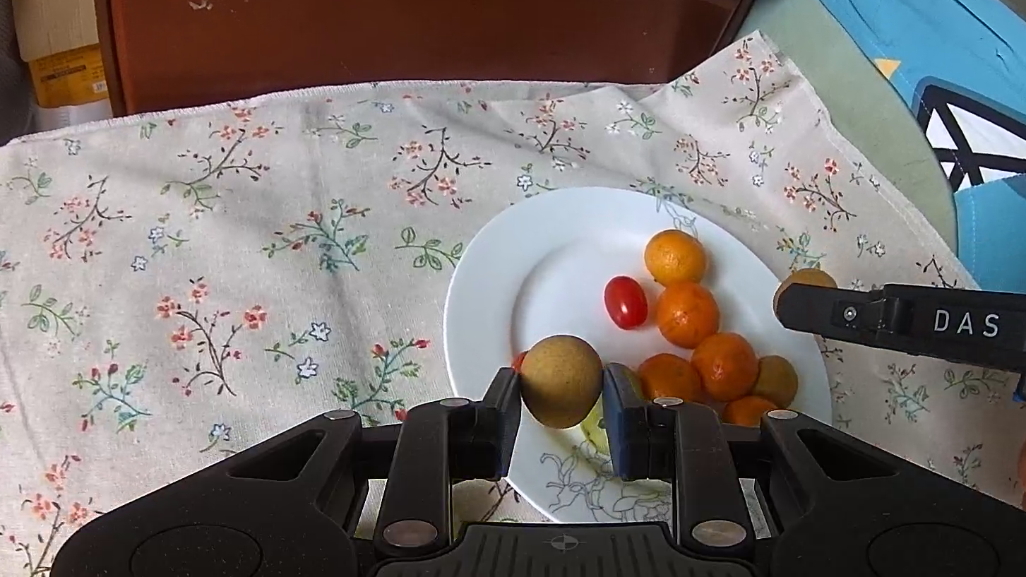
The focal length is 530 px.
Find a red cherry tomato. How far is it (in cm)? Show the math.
Position in the image: (625, 301)
Edges: (617, 276), (634, 329)
Apparent span = sqrt((634 - 617)**2 + (329 - 276)**2) = 56 px
Real span ~ 2.6 cm
Depth = focal length * real span / apparent span = 530 * 2.6 / 56 = 24.6 cm
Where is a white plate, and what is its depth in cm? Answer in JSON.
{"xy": [493, 287], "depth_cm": 23.7}
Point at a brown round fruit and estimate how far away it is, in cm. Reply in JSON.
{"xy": [774, 381], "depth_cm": 23.5}
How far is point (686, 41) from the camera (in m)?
0.38
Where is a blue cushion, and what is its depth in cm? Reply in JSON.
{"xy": [989, 117], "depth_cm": 22.7}
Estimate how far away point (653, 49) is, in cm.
37.5
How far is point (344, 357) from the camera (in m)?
0.20
